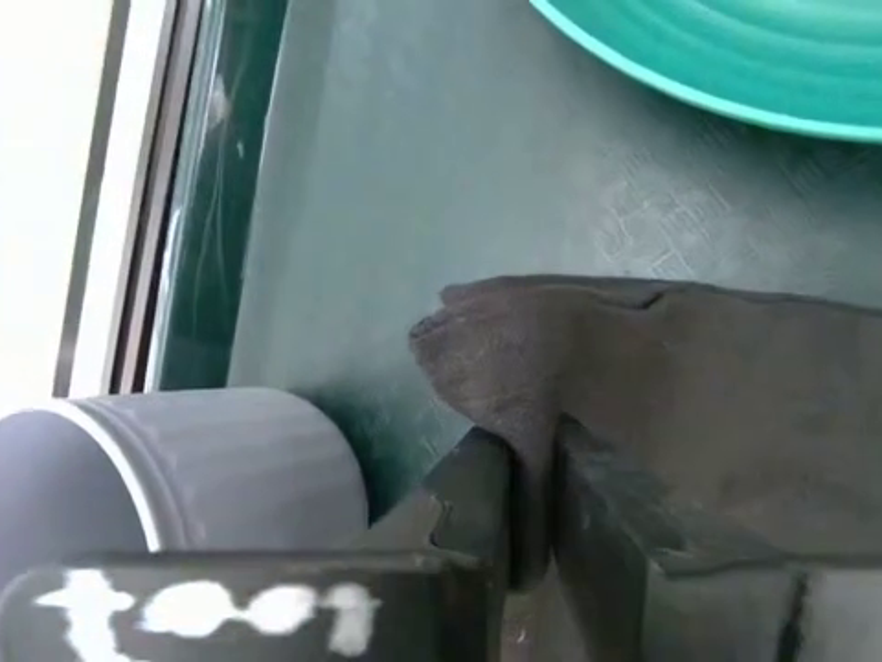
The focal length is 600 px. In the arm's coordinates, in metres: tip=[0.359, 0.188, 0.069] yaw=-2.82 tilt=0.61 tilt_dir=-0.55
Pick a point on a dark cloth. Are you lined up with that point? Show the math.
Dark cloth: pixel (768, 398)
Going straight down, the gripper lands at: (617, 426)
Gap right in the image ≈ 0.042 m
Gap up in the image ≈ 0.008 m
Image right, in the arm's axes = (cos(yaw), sin(yaw)) = (cos(-2.82), sin(-2.82)) = (-0.949, -0.316)
Image up, in the arm's axes = (-sin(yaw), cos(yaw)) = (0.316, -0.949)
Move = gap right × image right + gap up × image up = 0.042 × (-0.949, -0.316) + 0.008 × (0.316, -0.949) = (-0.037, -0.021) m
Goal = tip + move = (0.359, 0.188) + (-0.037, -0.021) = (0.322, 0.167) m
Distance to move = √((-0.037)² + (-0.021)²) = 0.043 m
Lined up (within 0.02 m)? 0.043 ≥ 0.02, so no
